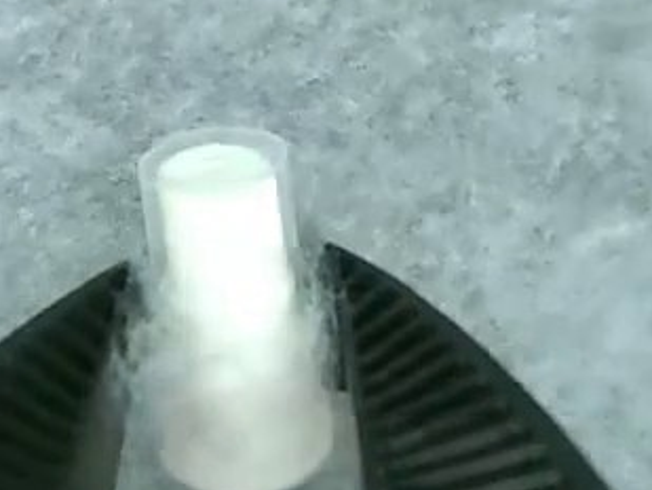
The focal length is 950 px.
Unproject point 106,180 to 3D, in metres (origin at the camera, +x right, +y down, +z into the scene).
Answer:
(-0.031, -0.009, 0.132)

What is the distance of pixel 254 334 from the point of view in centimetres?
11.1

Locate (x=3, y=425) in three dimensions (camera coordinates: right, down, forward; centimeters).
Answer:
(-3.3, 1.9, 9.7)

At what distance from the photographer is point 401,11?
123mm

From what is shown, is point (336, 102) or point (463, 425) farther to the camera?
point (336, 102)

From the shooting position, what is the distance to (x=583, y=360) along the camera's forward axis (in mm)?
152

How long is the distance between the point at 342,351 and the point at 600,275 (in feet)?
0.17

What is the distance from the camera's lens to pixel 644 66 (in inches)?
5.10

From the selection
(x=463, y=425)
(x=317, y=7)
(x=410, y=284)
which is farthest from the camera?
(x=410, y=284)

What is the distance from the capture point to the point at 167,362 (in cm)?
11.4

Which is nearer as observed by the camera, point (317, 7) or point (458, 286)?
point (317, 7)

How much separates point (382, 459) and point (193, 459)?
0.04 meters

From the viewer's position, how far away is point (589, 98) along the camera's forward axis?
131 millimetres

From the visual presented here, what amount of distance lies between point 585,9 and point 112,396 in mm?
77

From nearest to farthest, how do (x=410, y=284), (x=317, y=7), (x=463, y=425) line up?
1. (x=463, y=425)
2. (x=317, y=7)
3. (x=410, y=284)

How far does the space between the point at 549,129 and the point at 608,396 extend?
0.05m

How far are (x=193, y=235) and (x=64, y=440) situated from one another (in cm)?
2.5

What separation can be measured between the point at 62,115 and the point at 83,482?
0.05m

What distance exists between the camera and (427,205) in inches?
5.41

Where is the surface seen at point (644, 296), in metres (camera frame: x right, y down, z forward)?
(0.046, 0.007, 0.147)

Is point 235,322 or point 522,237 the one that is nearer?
point 235,322

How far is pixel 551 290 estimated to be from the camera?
0.477ft

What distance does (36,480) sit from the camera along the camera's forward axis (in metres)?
0.09
